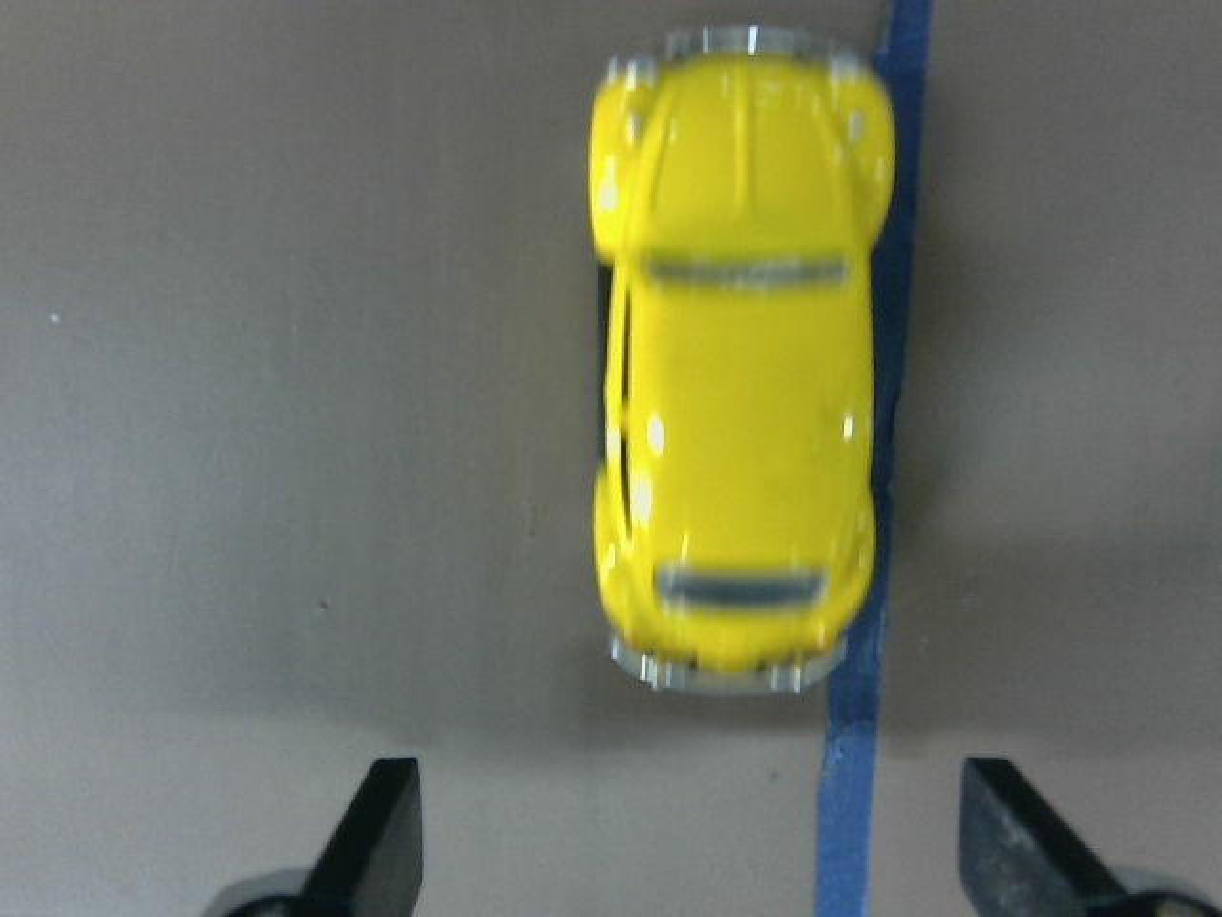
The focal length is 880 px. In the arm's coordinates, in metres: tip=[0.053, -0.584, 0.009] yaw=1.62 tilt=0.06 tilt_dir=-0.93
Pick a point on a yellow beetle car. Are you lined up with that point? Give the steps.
Yellow beetle car: pixel (745, 148)
Where the gripper would land: (682, 740)
Error right in the picture ≈ 0.008 m
Error up in the picture ≈ 0.107 m
Picture right, in the arm's axes = (cos(yaw), sin(yaw)) = (cos(1.62), sin(1.62)) = (-0.049, 0.999)
Picture up, in the arm's axes = (-sin(yaw), cos(yaw)) = (-0.999, -0.049)
Move = error right · picture right + error up · picture up = 0.008 · (-0.049, 0.999) + 0.107 · (-0.999, -0.049) = (-0.107, 0.003) m
Target = tip + move = (0.053, -0.584) + (-0.107, 0.003) = (-0.054, -0.581) m
Length of the move = √((-0.107)² + 0.003²) = 0.107 m
Lined up (within 0.02 m)? 0.107 ≥ 0.02, so no
